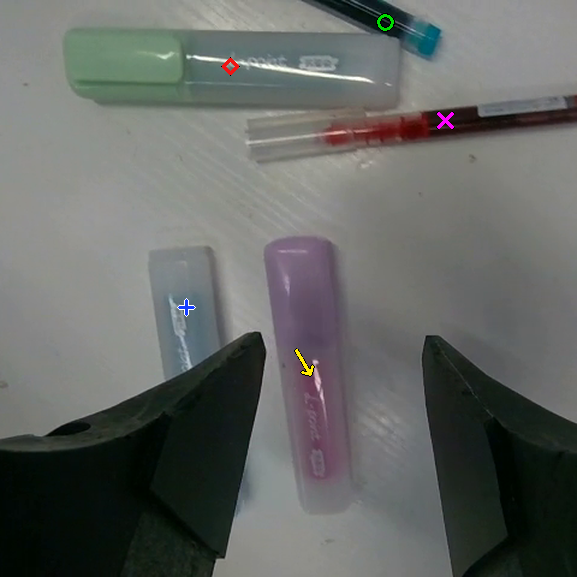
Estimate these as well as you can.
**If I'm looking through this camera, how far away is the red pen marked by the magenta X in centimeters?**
About 16.8 centimeters.

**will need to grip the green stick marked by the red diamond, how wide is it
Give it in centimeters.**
Looks like 2.5 centimeters.

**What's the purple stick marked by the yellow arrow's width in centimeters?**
Around 2.5 centimeters across.

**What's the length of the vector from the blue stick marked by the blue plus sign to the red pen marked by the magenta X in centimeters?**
That's roughly 12.4 centimeters.

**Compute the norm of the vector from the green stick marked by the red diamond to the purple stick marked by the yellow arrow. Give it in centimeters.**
About 12.0 centimeters apart.

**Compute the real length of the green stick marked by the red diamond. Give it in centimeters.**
around 11.8 centimeters

